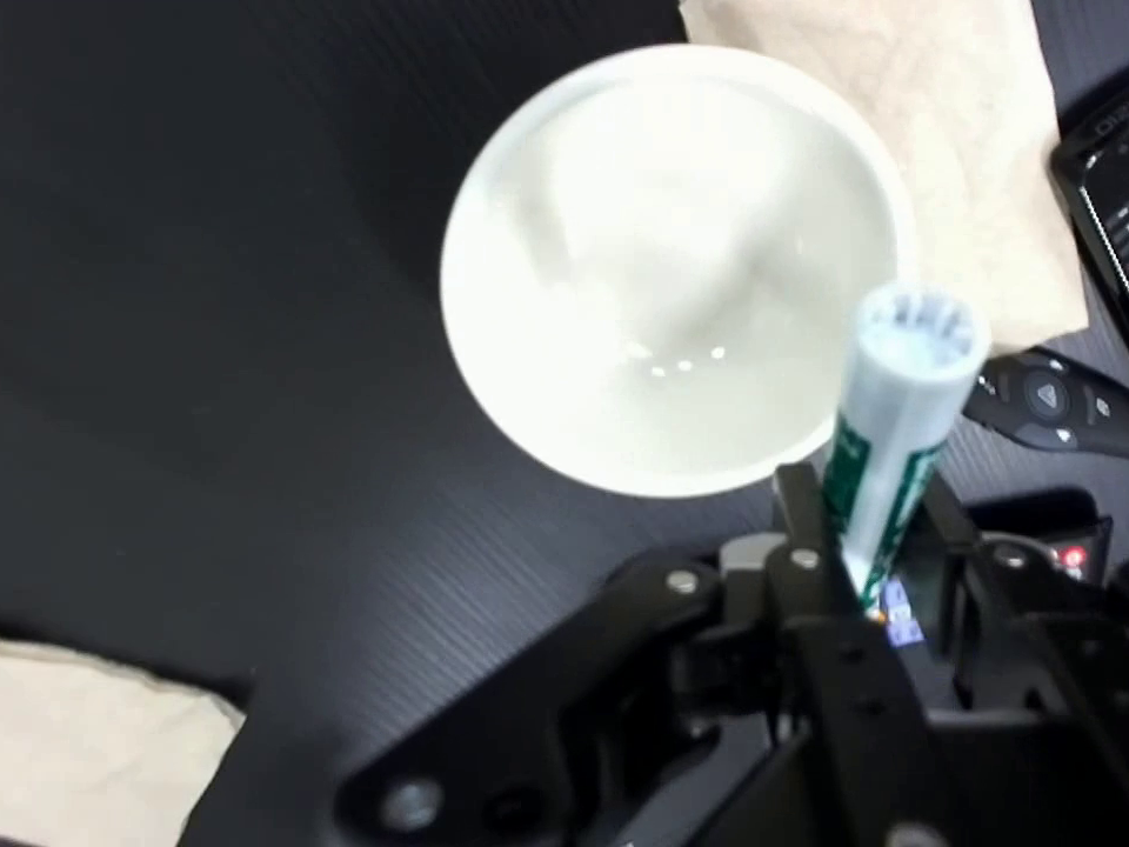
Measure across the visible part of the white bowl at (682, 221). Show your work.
Real size ≈ 13.0 cm
Edges: (561, 472), (775, 61)
Size in pixels = √((775 - 561)² + (472 - 61)²) = 463 px
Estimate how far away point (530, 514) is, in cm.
34.1
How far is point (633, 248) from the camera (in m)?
0.285
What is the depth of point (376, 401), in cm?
30.6
